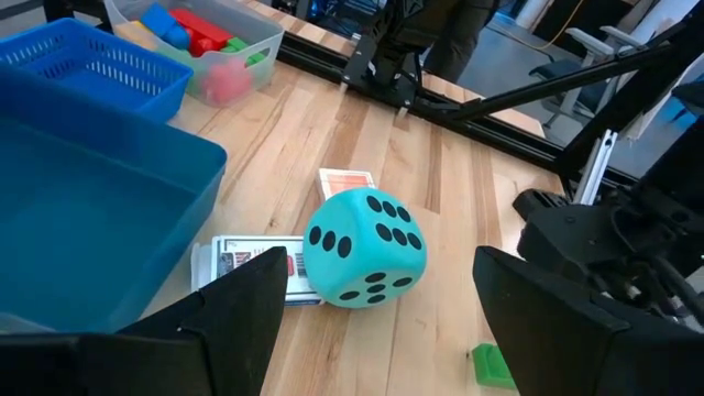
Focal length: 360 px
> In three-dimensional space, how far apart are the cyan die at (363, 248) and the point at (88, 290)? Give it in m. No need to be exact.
0.22m
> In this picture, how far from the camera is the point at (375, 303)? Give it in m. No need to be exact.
0.32m
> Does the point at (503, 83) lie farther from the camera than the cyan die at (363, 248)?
Yep
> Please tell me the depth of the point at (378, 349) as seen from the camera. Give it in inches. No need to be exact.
12in
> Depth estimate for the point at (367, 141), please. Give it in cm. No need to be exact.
52cm
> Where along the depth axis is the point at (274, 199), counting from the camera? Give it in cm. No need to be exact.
39cm
